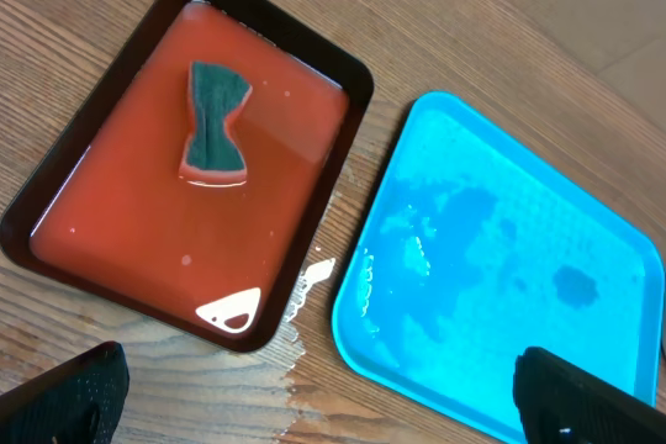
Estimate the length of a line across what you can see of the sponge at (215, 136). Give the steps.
Physical size ≈ 9.4 cm
Opposite edges: (211, 185), (223, 67)
Size in pixels = √((223 − 211)² + (185 − 67)²) = 119 px
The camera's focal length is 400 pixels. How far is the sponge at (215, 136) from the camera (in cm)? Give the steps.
Depth = focal length × physical size ÷ size in pixels = 400 × 9.4 ÷ 119 = 31.6 cm
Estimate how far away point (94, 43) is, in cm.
31.4
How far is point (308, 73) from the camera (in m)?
0.377
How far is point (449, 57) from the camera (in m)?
0.462
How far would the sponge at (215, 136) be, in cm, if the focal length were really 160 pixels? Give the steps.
Depth = focal length × physical size ÷ size in pixels = 160 × 9.4 ÷ 119 = 12.6 cm
